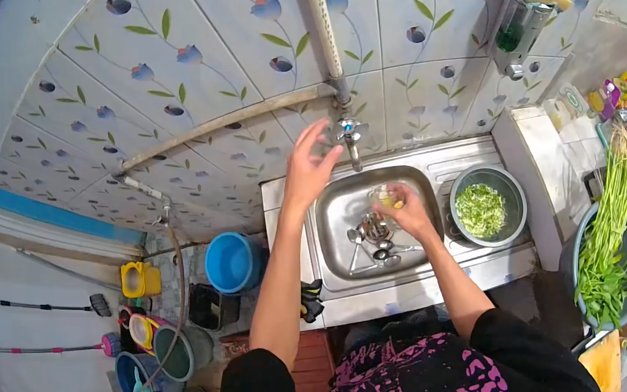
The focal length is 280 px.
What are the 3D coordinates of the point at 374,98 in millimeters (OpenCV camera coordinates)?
(130, -223, 586)

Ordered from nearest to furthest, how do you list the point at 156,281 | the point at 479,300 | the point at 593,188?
the point at 479,300
the point at 593,188
the point at 156,281

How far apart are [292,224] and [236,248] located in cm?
100.0

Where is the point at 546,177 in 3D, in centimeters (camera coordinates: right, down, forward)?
(61.0, -6.3, 53.5)

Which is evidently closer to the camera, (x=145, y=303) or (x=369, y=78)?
(x=369, y=78)

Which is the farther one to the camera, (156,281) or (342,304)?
(156,281)

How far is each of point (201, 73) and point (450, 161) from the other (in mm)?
759

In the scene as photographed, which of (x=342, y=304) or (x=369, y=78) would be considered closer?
(x=369, y=78)

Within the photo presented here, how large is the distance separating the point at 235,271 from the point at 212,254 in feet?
0.508

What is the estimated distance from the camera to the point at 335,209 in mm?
936

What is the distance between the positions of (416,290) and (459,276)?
321 millimetres

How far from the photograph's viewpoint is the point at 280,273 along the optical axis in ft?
1.334

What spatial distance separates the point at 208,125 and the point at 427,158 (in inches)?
26.05

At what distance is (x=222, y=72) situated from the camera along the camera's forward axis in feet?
1.455

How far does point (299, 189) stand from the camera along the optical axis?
441mm

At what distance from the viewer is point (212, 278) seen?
4.397 ft

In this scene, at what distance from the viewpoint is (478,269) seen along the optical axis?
66.4 cm

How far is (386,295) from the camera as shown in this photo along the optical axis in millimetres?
723

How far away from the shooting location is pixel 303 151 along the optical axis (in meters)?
0.455

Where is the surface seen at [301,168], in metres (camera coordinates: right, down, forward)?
(-0.020, -0.045, 0.449)

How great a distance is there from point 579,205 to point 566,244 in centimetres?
12.6

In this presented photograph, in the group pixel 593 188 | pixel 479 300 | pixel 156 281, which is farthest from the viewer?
pixel 156 281

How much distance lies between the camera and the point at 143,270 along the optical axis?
5.186ft
